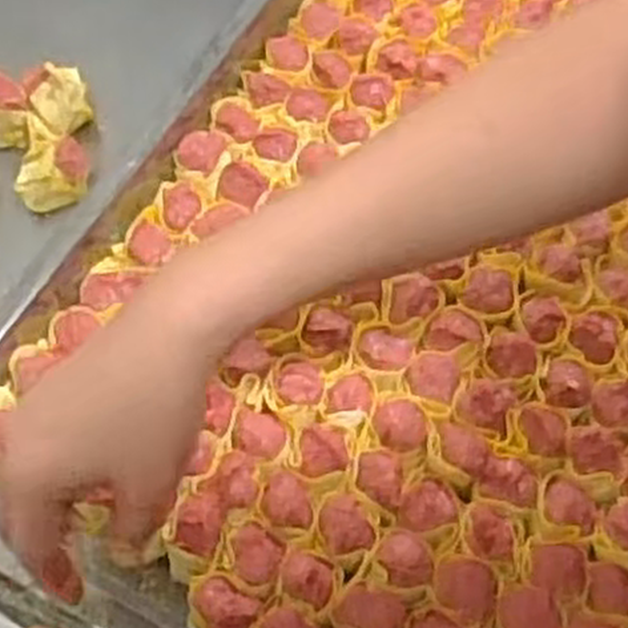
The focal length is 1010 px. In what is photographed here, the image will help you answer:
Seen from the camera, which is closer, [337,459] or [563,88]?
[563,88]

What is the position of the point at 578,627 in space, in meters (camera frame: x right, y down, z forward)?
(0.114, 0.135, 0.425)

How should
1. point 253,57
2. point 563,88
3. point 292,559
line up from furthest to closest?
point 253,57
point 292,559
point 563,88

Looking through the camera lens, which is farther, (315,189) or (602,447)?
(602,447)

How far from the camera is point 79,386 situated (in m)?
0.367

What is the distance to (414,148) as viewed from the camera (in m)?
0.358

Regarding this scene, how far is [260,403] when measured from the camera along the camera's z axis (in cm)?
49.2

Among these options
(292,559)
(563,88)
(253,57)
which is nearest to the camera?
(563,88)

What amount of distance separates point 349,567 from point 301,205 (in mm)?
175

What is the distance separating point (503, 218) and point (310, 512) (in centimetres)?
17.0

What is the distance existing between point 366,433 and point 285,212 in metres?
0.151

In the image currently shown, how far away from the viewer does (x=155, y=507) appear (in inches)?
15.18

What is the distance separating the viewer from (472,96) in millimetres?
355

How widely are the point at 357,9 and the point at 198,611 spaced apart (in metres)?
0.358

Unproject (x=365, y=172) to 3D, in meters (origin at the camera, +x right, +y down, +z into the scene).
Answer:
(0.018, -0.050, 0.361)

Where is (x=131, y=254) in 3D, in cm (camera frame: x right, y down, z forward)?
(-9.5, -3.0, 53.4)

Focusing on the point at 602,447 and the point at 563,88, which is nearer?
the point at 563,88

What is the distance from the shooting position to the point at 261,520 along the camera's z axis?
458mm

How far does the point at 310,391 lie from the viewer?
48.9cm

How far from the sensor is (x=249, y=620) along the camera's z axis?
1.417 feet

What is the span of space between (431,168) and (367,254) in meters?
0.038

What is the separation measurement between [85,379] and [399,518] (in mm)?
165

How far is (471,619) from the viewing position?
432 millimetres
